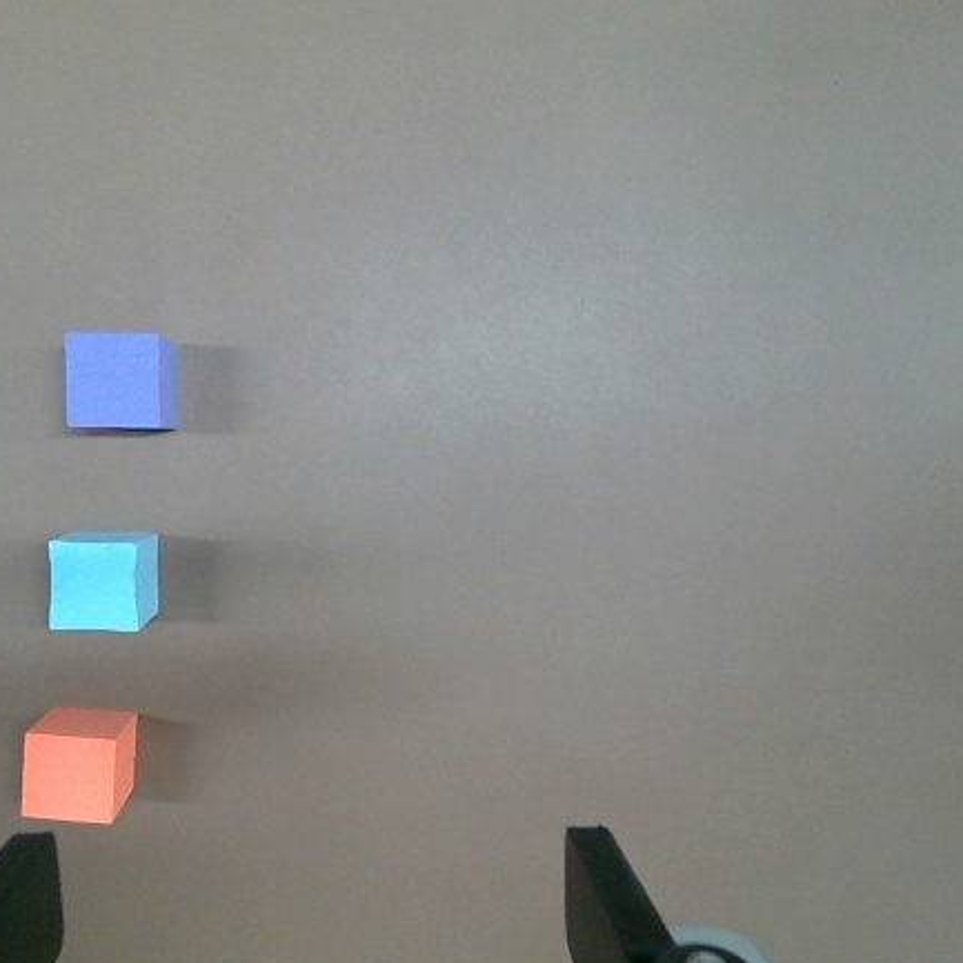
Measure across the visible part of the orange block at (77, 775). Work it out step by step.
True size ≈ 7.9 cm
Edge pixels: (75, 822), (82, 708)
Size in the image = √((82 - 75)² + (822 - 708)²) = 114 px
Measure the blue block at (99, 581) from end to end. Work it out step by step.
True size ≈ 6.8 cm
Edge pixels: (52, 581), (156, 581)
Size in the image = 156 - 52 = 104 px
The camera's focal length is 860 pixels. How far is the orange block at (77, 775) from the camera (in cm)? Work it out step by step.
Distance from the camera = focal length · true size / size in the image = 860 · 7.9 / 114 = 59.6 cm
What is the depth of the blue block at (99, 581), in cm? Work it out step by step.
Distance from the camera = focal length · true size / size in the image = 860 · 6.8 / 104 = 56.2 cm
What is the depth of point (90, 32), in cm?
57.3
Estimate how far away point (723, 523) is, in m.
0.617
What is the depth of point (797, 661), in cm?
63.0
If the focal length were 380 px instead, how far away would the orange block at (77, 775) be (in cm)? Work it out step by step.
Distance from the camera = focal length · true size / size in the image = 380 · 7.9 / 114 = 26.3 cm
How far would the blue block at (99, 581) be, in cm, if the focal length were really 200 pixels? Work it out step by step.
Distance from the camera = focal length · true size / size in the image = 200 · 6.8 / 104 = 13.1 cm
